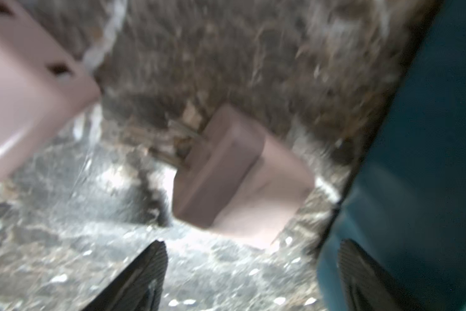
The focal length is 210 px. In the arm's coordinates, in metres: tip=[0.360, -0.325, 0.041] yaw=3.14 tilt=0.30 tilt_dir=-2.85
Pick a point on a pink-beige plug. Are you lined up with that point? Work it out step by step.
Pink-beige plug: at (8, 77)
Where the gripper would land: (239, 216)
Gap right in the picture ≈ -0.060 m
Gap up in the picture ≈ 0.075 m
Picture right, in the arm's axes = (cos(yaw), sin(yaw)) = (cos(3.14), sin(3.14)) = (-1.000, 0.002)
Picture up, in the arm's axes = (-sin(yaw), cos(yaw)) = (-0.002, -1.000)
Move = gap right × picture right + gap up × picture up = -0.060 × (-1.000, 0.002) + 0.075 × (-0.002, -1.000) = (0.060, -0.075) m
Goal = tip + move = (0.360, -0.325) + (0.060, -0.075) = (0.420, -0.400) m
Distance to move = √(0.060² + (-0.075)²) = 0.096 m
Lined up (within 0.02 m)? 0.096 ≥ 0.02, so no
